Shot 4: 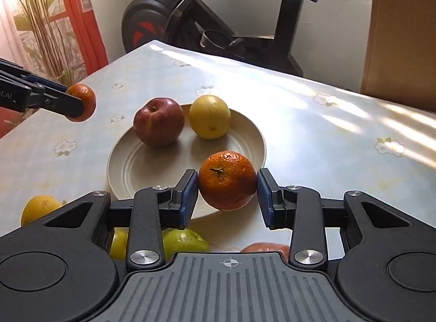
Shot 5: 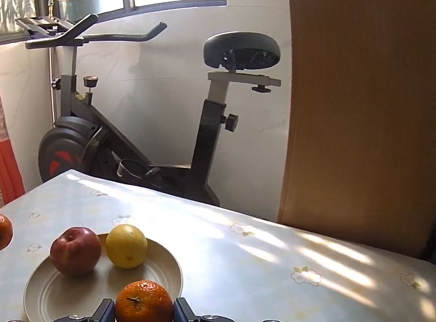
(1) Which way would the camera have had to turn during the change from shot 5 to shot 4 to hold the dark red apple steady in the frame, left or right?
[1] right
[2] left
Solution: 1
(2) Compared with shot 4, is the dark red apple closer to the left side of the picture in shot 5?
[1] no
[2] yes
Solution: 2
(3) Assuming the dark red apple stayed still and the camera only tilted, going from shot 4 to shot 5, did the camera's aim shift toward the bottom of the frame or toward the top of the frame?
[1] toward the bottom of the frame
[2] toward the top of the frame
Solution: 2
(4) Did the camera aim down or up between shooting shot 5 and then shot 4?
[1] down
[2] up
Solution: 1
